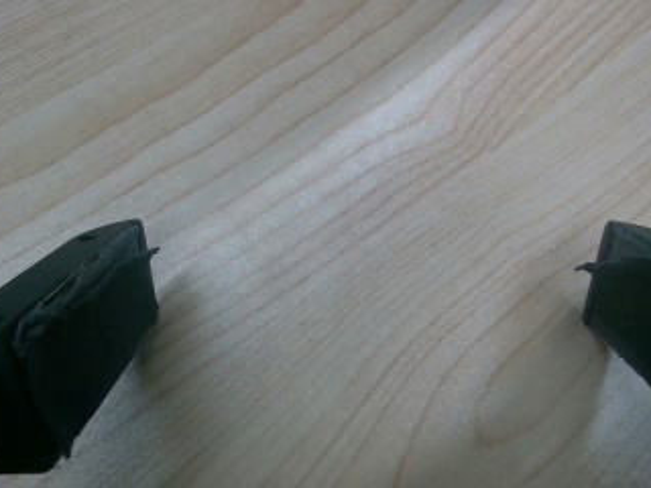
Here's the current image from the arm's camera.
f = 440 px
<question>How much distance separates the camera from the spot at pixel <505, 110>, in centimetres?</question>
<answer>12 cm</answer>
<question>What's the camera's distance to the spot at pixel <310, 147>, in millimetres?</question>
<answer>119 mm</answer>
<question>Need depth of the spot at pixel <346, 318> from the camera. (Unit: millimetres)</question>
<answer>104 mm</answer>
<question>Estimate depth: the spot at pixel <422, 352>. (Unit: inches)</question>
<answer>4 in</answer>
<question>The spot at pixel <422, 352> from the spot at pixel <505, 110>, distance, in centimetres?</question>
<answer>7 cm</answer>
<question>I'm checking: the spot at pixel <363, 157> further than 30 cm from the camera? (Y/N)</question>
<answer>N</answer>
